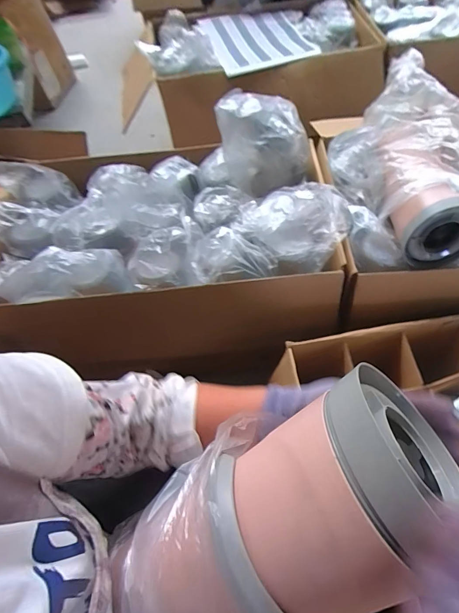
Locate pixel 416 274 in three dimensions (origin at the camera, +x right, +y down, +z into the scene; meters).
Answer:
(0.364, -0.059, 0.638)

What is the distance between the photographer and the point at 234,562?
19.5 cm

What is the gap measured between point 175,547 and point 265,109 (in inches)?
29.94

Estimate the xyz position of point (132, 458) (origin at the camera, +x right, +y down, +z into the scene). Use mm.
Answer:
(-98, 159, 360)

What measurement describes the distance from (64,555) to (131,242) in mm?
679

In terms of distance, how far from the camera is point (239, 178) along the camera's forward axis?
87.5 centimetres

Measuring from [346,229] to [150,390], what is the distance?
535 millimetres

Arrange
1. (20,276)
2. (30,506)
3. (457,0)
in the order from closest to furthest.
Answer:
(30,506), (20,276), (457,0)

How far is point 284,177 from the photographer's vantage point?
0.834 meters

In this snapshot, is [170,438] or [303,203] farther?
[303,203]

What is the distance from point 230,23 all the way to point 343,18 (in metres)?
0.428

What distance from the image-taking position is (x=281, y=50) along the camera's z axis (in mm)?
1167

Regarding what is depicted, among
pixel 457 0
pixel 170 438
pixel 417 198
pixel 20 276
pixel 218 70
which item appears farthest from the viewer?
pixel 457 0

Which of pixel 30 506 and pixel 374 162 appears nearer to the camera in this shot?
pixel 30 506

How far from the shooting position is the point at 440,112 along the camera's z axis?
65.9cm

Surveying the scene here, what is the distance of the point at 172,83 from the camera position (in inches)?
47.57

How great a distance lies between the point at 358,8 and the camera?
132.6 cm

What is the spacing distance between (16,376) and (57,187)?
0.712 metres

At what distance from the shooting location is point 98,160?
935 millimetres

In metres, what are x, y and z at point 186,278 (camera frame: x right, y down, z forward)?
(-0.078, -0.050, 0.725)

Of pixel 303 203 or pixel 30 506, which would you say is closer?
pixel 30 506

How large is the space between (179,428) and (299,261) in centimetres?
45.0

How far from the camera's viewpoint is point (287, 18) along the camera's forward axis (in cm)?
137.9
